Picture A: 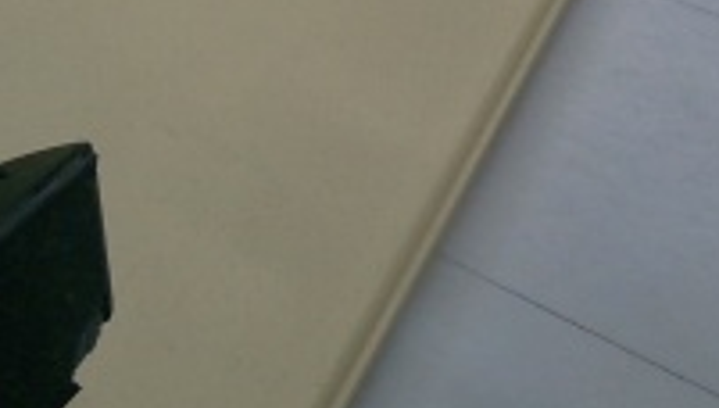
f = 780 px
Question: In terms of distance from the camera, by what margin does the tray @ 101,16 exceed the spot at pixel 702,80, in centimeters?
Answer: Around 3.3 cm.

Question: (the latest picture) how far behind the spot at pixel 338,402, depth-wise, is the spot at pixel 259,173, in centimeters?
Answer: Around 2.9 cm.

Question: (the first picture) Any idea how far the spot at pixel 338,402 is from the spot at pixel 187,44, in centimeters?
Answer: Around 11.4 cm.

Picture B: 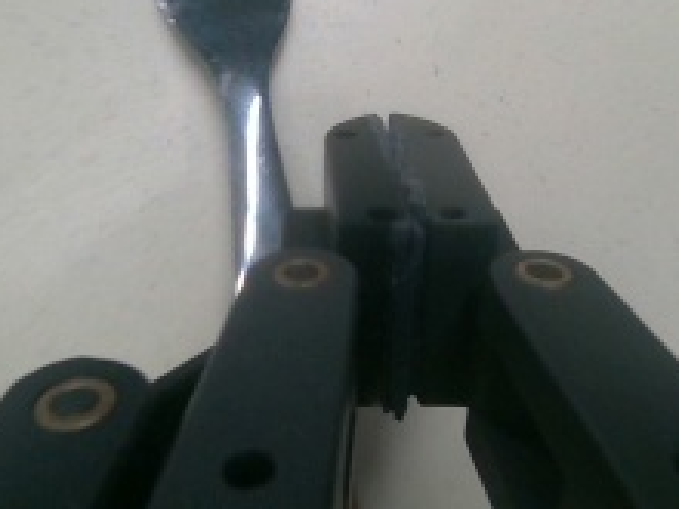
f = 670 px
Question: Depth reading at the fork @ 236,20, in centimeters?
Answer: Around 11.7 cm.

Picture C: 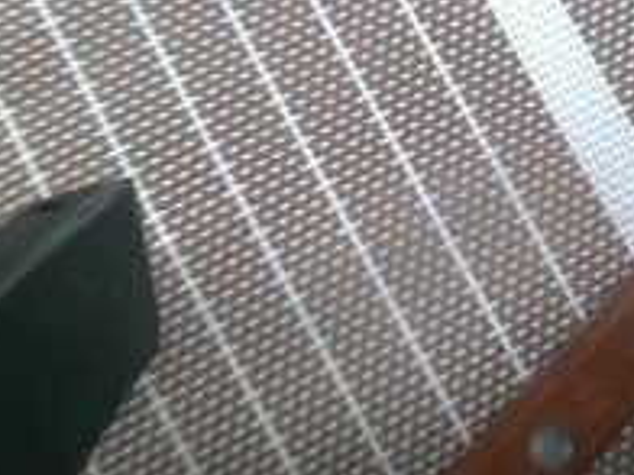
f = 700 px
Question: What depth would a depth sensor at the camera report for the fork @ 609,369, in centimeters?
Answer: Around 8.1 cm.

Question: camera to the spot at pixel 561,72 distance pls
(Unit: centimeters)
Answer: Around 11.0 cm.

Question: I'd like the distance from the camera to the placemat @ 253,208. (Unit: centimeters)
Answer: Around 11.2 cm.

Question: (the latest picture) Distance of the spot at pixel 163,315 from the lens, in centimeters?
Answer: Around 11.1 cm.

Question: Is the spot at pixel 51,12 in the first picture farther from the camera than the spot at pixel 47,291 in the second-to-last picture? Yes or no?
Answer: Yes.

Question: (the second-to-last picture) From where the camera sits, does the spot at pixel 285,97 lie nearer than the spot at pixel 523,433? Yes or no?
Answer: No.

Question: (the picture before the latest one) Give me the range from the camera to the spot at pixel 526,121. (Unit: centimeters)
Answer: Around 12.6 cm.

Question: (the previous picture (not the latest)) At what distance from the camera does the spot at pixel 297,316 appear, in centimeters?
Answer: Around 7.2 cm.

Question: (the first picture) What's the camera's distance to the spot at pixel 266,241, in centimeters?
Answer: Around 20.8 cm.

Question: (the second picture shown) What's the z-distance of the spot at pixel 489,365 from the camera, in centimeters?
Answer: Around 8.3 cm.

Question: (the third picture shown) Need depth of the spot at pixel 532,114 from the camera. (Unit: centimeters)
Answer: Around 10.9 cm.

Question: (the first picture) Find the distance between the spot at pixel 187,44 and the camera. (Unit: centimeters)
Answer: Around 23.2 cm.

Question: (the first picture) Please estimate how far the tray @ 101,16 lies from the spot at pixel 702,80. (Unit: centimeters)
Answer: Around 17.9 cm.

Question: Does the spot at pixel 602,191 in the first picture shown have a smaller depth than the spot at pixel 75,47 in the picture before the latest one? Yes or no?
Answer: No.

